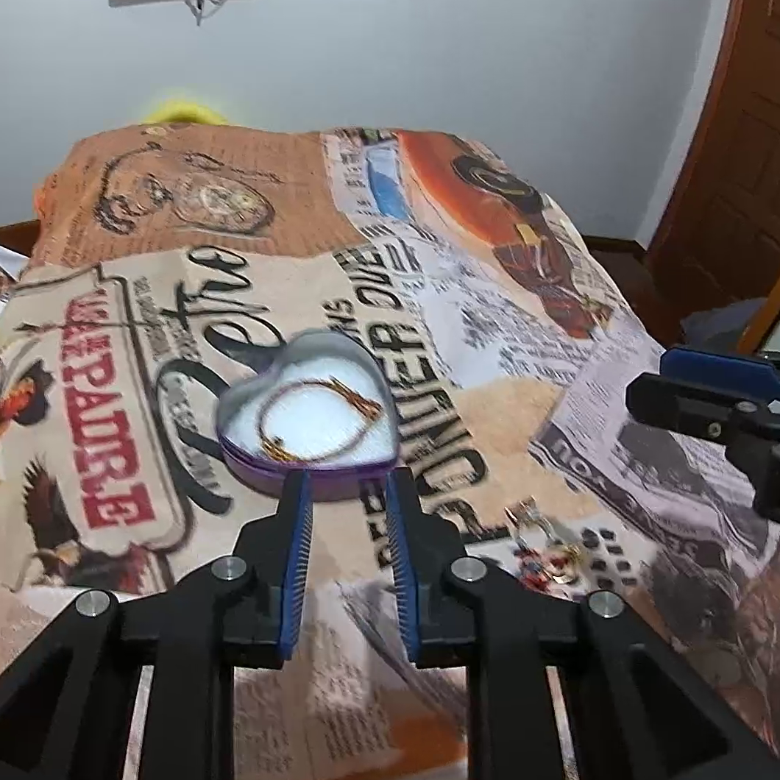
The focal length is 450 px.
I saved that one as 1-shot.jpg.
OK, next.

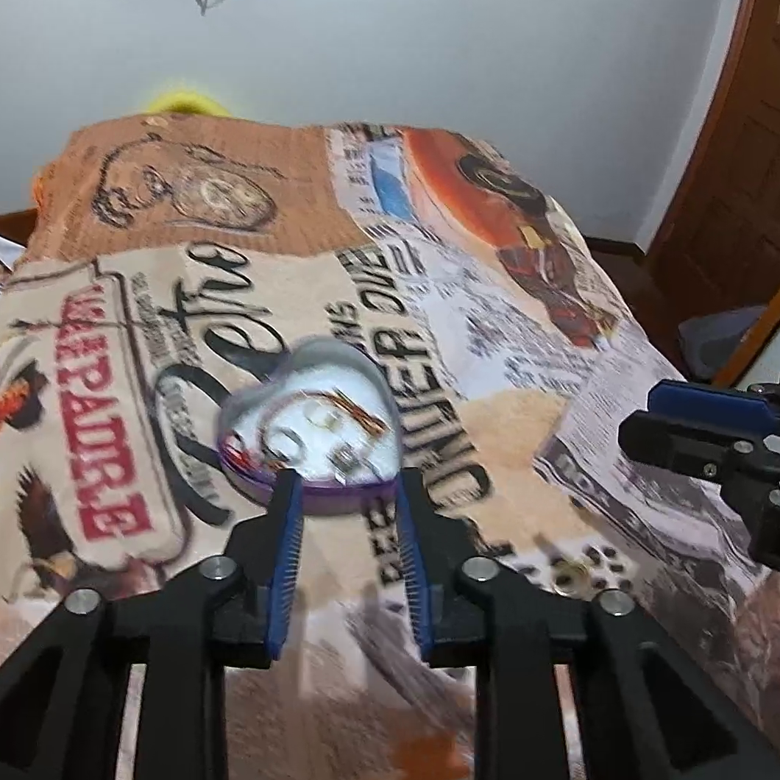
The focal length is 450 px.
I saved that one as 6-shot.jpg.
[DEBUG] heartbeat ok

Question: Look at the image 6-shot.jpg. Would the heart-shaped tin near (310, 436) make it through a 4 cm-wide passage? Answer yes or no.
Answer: No

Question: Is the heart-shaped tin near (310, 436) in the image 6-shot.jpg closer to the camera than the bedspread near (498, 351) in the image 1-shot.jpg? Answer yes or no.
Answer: Yes

